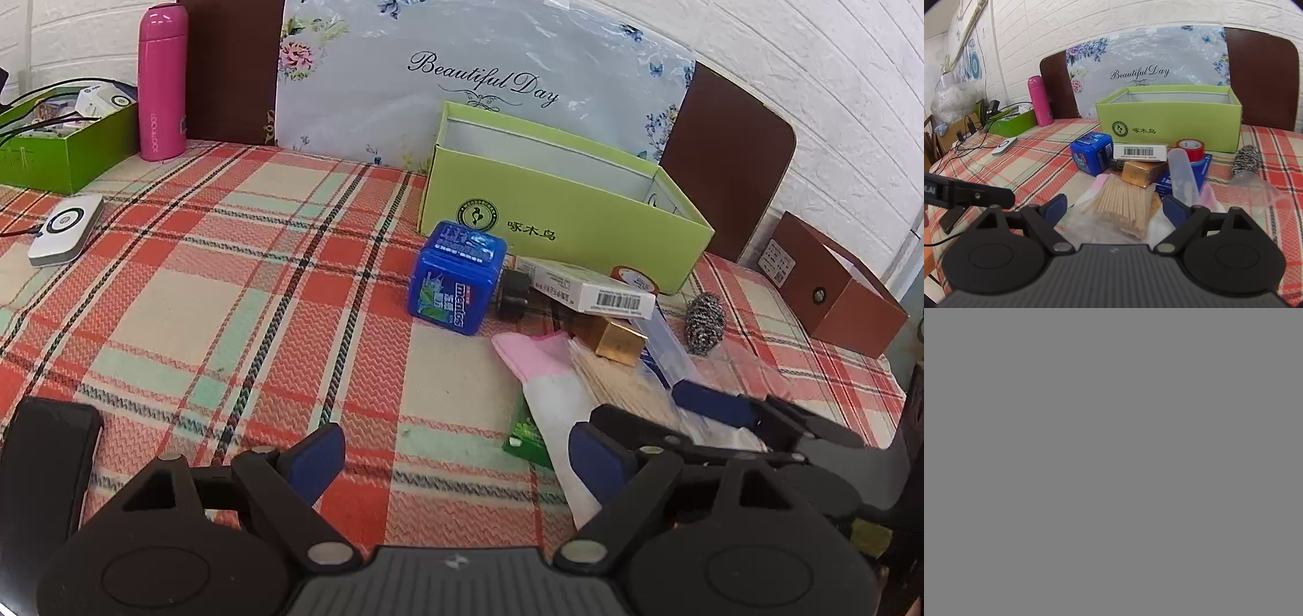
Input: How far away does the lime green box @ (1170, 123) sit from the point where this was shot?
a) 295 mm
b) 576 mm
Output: a
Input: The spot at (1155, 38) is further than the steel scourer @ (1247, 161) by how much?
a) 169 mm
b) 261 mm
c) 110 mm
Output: a
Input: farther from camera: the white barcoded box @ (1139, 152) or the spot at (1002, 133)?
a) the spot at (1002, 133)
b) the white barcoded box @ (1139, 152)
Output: a
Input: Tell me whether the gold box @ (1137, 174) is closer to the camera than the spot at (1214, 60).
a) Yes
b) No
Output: a
